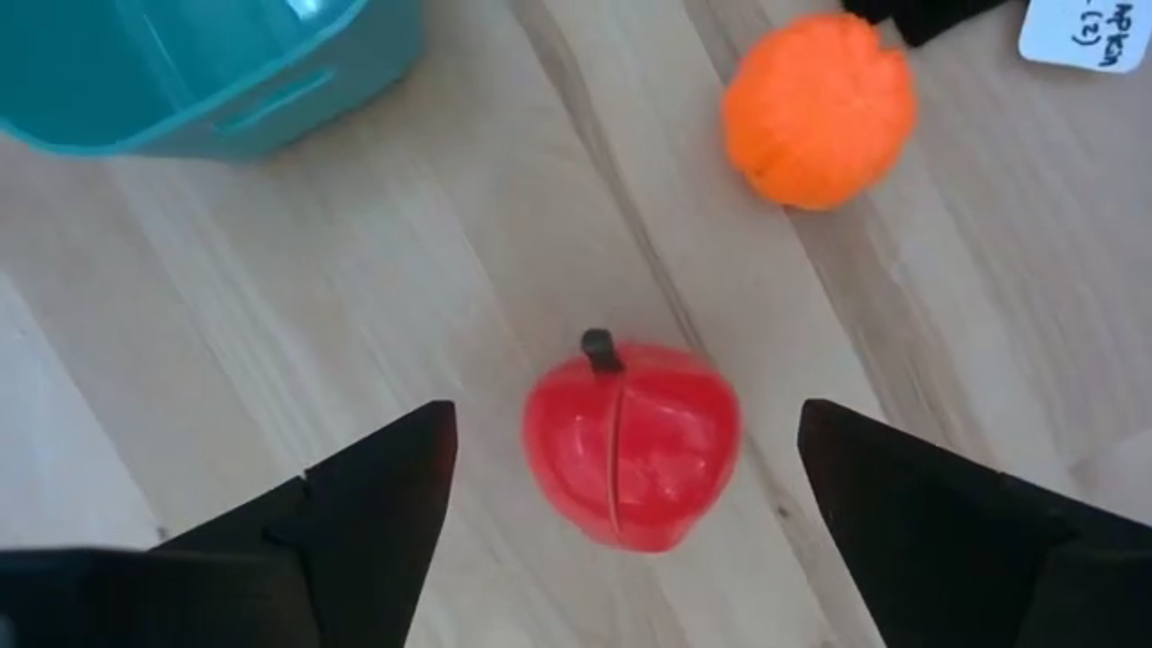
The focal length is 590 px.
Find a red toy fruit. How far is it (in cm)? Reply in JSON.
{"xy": [634, 411], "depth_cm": 14.3}
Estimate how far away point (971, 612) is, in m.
0.068
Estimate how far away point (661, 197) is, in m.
0.184
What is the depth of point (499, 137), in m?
0.184
